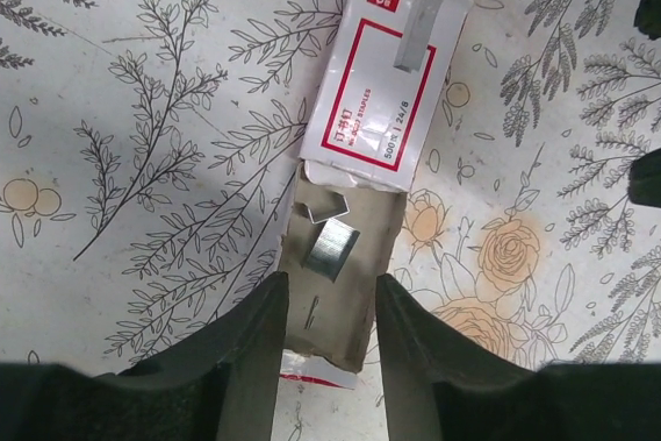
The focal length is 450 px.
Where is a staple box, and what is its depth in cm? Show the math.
Pixel: (375, 85)
Endpoints: (328, 63), (439, 99)
Apparent span = sqrt((439 - 328)**2 + (99 - 63)**2) = 117 px
True span ~ 3.8 cm
Distance from the camera = focal length * true span / apparent span = 450 * 3.8 / 117 = 14.6 cm
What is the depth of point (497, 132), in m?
0.170
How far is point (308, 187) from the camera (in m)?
0.157
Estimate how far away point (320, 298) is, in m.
0.162
